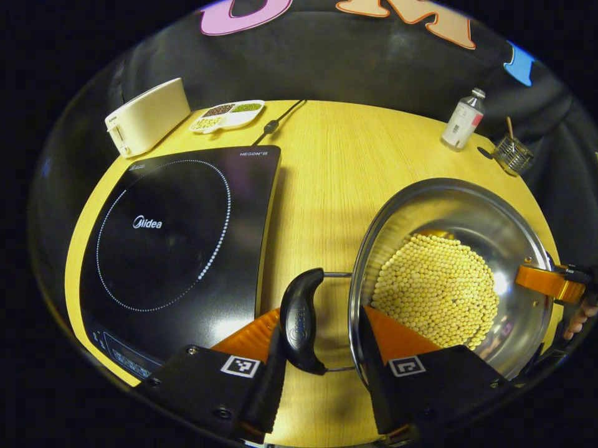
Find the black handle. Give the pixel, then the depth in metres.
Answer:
(299, 320), 0.103 metres

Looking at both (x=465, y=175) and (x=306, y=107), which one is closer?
(x=465, y=175)

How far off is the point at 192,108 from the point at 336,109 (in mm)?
422

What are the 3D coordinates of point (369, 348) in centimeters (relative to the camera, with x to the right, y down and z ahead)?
(3.6, 7.6, 8.2)

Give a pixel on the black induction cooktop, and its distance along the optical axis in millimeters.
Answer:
(175, 236), 159 millimeters

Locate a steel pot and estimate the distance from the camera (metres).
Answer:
(461, 205), 0.163 metres

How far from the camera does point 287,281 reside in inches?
7.15

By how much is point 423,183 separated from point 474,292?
15.9 centimetres

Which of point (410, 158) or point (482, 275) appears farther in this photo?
point (410, 158)

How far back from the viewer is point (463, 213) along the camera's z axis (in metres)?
0.168

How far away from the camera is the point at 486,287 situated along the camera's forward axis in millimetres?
147

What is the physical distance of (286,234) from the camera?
0.695 ft

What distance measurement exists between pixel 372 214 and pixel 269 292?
14.9cm

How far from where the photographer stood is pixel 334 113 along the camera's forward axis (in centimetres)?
37.2

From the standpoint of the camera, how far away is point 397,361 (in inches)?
2.29

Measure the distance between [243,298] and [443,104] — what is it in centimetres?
62.7

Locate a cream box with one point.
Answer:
(147, 117)

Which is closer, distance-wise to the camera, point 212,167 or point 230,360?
point 230,360

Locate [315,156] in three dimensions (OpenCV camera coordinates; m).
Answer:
(0.023, -0.116, 0.284)

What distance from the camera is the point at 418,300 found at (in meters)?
0.159

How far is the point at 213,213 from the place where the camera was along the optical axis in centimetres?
17.1
